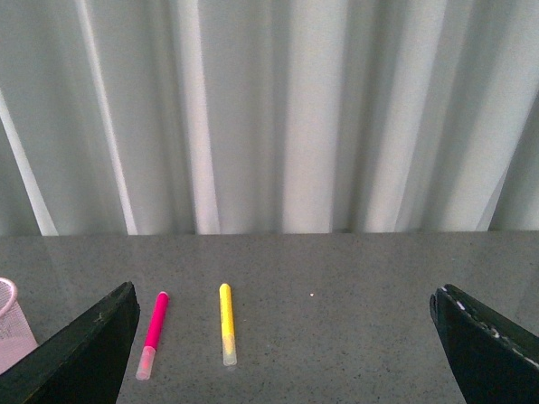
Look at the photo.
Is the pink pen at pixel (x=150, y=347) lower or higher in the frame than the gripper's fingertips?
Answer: Lower
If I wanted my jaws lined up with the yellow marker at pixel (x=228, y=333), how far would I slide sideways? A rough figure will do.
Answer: 36 mm to the left
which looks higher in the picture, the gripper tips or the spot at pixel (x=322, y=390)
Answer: The gripper tips
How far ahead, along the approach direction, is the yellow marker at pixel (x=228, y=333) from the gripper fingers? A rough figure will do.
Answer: Around 236 mm
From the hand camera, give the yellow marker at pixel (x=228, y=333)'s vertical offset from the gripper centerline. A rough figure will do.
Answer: 283 mm down
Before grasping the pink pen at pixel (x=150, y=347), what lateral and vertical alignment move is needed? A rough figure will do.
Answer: 128 mm to the left and 284 mm down
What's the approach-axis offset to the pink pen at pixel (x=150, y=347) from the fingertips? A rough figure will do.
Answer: Around 216 mm
